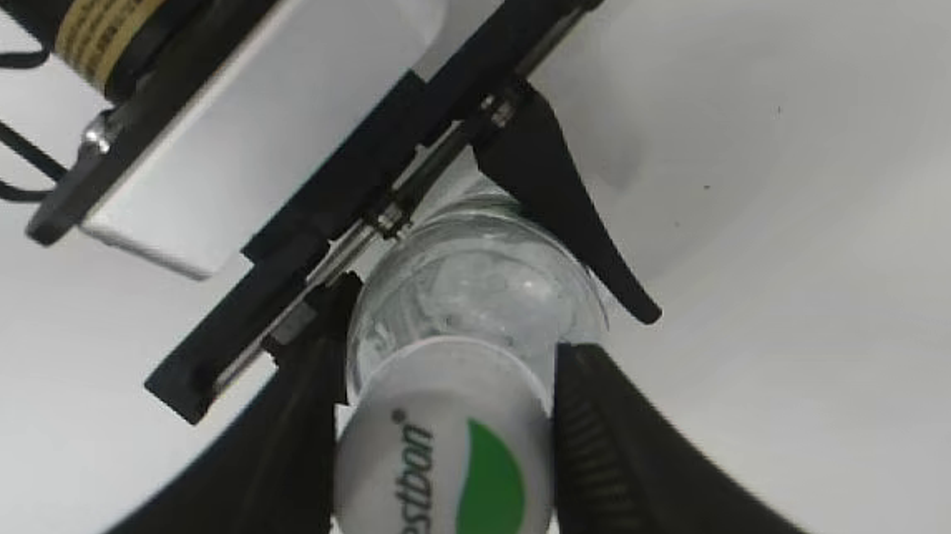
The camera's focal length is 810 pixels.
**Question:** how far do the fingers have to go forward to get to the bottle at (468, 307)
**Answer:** 3.9 centimeters.

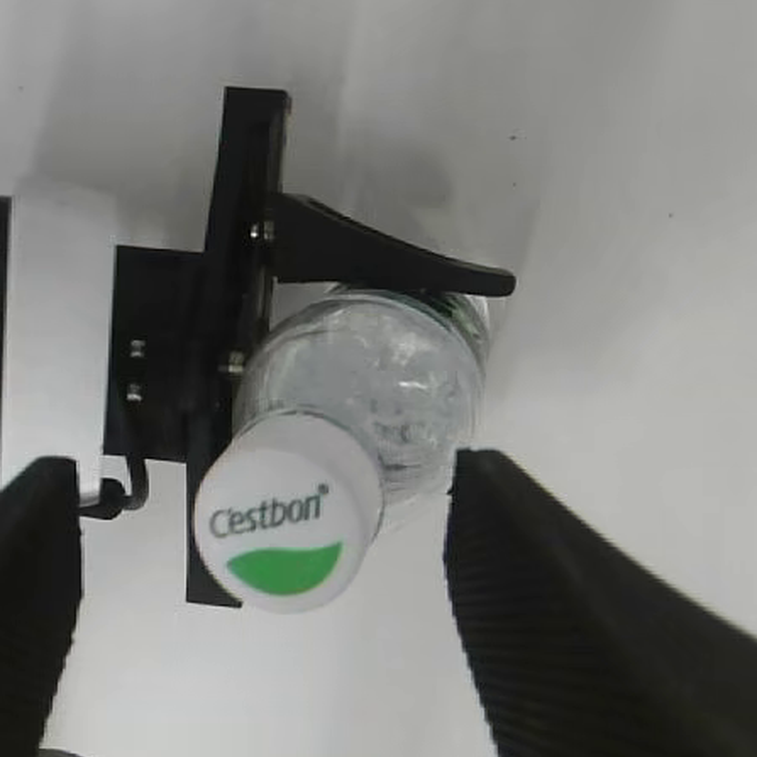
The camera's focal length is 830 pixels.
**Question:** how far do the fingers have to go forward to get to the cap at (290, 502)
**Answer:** 1.3 centimeters.

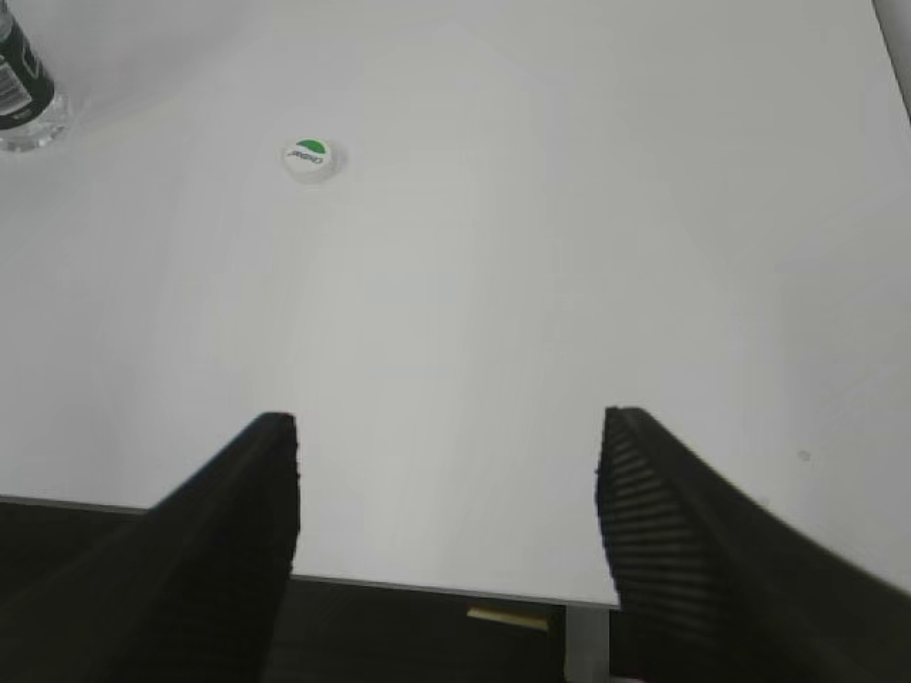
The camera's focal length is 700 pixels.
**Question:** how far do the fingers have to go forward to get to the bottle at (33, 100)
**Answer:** 36.6 centimeters.

